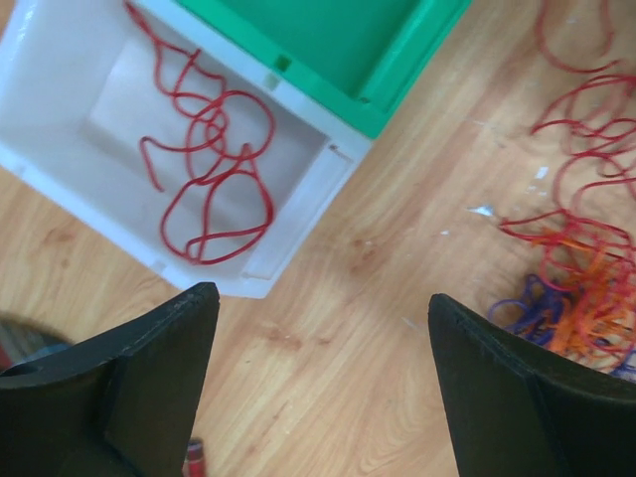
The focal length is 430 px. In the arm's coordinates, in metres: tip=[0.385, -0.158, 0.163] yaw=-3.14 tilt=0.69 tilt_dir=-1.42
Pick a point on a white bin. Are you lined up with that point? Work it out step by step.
White bin: at (8, 113)
Where the gripper would land if lowered vertically: (351, 228)
Offset right in the image: about -0.179 m
Offset up in the image: about 0.067 m
Image right, in the arm's axes = (cos(yaw), sin(yaw)) = (cos(-3.14), sin(-3.14)) = (-1.000, -0.002)
Image up, in the arm's axes = (-sin(yaw), cos(yaw)) = (0.002, -1.000)
Move = offset right * image right + offset up * image up = -0.179 * (-1.000, -0.002) + 0.067 * (0.002, -1.000) = (0.179, -0.067) m
Goal = tip + move = (0.385, -0.158) + (0.179, -0.067) = (0.564, -0.225) m
Distance to move = sqrt(0.179^2 + (-0.067)^2) = 0.191 m
Lined up (within 0.02 m)? 0.191 >= 0.02, so no
